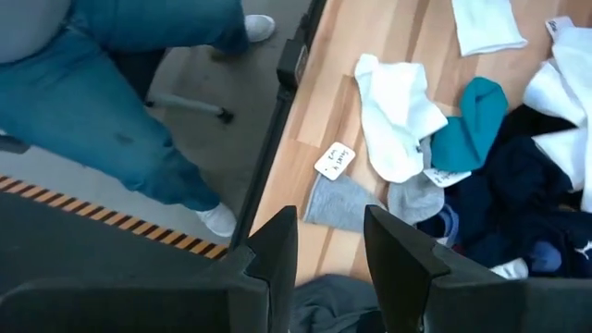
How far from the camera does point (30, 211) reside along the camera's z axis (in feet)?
4.118

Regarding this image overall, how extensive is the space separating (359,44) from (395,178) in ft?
0.650

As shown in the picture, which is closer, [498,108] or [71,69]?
[498,108]

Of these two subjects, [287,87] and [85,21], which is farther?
[85,21]

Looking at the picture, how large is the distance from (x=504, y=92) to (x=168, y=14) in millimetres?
734

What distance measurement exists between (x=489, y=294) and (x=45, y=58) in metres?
0.786

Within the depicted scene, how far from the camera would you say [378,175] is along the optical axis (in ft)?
1.322

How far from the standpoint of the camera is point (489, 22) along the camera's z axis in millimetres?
421

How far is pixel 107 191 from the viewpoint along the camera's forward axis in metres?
1.304

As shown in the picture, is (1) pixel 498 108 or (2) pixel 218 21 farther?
(2) pixel 218 21

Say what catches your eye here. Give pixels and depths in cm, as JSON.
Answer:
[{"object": "white sock", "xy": [398, 120], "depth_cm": 35.9}, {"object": "grey sock", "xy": [338, 199], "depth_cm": 37.9}, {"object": "dark grey garment", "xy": [324, 310], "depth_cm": 37.2}]

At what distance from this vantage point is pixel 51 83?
1.944 ft

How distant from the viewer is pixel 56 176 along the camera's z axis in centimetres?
132.0

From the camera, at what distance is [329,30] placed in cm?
43.0

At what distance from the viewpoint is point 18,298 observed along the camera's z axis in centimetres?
3.5

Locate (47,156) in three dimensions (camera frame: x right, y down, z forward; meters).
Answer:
(-1.139, -0.050, 1.334)

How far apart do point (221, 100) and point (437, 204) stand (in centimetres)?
110.0

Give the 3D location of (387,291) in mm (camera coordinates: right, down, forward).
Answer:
(25, 35, 85)
